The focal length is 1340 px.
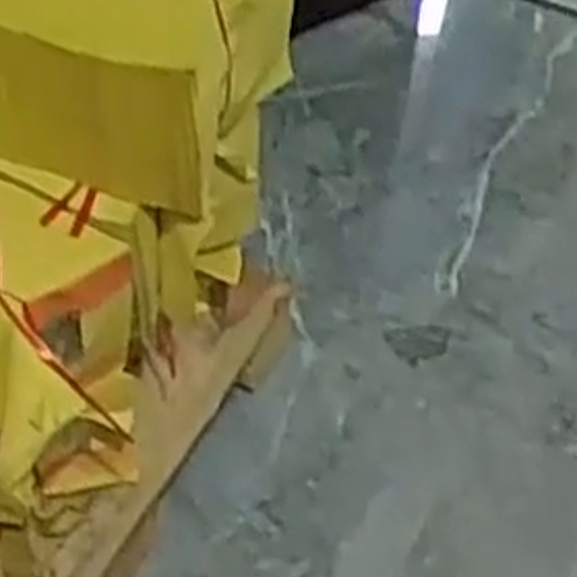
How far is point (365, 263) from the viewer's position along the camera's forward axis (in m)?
1.861

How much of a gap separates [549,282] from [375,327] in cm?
24.5

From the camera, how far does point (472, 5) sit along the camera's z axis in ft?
7.294

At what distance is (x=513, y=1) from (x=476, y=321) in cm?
70.8

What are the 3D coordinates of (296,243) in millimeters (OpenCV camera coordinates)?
(11, -62, 1852)

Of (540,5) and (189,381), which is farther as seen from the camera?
(540,5)

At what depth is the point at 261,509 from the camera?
152.6 cm

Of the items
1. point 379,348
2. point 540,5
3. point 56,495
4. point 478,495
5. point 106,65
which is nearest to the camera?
point 106,65

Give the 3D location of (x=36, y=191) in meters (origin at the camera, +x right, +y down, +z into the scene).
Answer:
(-0.233, -0.089, 1.236)

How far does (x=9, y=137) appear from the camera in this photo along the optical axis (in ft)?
4.045

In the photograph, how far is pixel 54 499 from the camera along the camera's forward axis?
135.6 centimetres

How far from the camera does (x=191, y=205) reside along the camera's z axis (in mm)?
1251

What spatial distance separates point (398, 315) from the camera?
1.768 m

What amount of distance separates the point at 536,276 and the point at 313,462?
1.480 ft

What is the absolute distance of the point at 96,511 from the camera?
137.9 cm

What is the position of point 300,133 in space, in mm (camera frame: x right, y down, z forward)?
(18, -226, 1985)

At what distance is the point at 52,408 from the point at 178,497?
1.325 ft

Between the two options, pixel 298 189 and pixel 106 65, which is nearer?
pixel 106 65

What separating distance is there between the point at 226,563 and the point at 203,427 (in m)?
0.157

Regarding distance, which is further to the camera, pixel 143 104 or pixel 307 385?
pixel 307 385

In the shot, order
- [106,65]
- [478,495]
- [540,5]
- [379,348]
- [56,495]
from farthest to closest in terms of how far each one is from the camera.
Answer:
[540,5] → [379,348] → [478,495] → [56,495] → [106,65]

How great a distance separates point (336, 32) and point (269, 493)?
2.739ft

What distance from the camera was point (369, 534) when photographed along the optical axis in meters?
1.540
